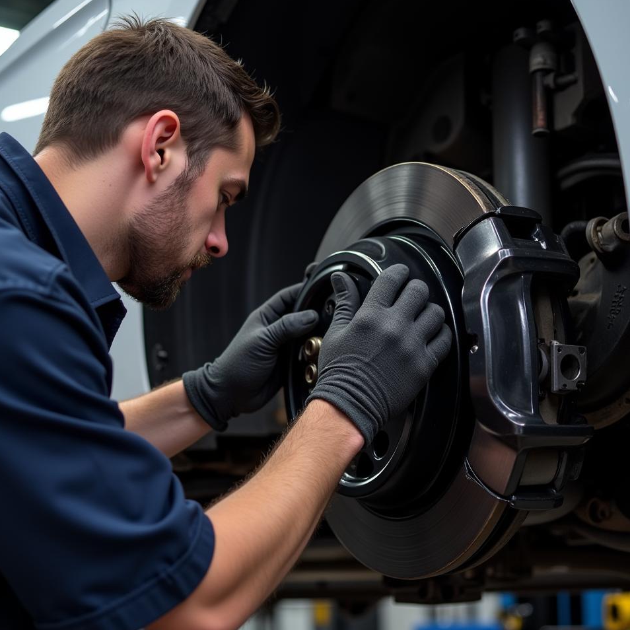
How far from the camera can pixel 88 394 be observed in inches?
25.5

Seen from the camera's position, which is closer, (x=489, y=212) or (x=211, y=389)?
(x=489, y=212)

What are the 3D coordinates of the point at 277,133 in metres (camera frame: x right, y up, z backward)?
(-0.05, 0.25, -1.16)

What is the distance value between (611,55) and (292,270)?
2.23 ft

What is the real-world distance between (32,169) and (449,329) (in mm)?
447

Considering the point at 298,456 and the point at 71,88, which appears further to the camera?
the point at 71,88

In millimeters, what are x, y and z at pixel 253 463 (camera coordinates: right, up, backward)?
(-100, -240, -1361)

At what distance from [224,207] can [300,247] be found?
304 millimetres

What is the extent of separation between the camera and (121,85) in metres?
0.91

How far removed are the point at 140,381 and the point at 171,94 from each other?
45 centimetres

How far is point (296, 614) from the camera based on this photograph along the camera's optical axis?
270 inches

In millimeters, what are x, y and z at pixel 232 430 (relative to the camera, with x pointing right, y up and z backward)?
(-121, -169, -1230)

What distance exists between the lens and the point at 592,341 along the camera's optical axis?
0.89 meters

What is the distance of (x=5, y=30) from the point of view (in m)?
1.34

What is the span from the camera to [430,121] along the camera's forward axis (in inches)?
49.0

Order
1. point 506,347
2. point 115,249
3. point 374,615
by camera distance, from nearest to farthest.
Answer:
point 506,347 → point 115,249 → point 374,615

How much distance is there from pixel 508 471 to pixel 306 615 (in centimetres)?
644

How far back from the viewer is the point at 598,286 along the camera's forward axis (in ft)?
3.00

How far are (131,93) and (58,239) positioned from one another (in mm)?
198

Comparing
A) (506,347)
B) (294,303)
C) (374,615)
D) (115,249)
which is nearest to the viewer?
(506,347)

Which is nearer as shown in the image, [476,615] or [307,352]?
[307,352]

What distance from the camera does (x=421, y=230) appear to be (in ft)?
3.11

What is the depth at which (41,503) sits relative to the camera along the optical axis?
611mm
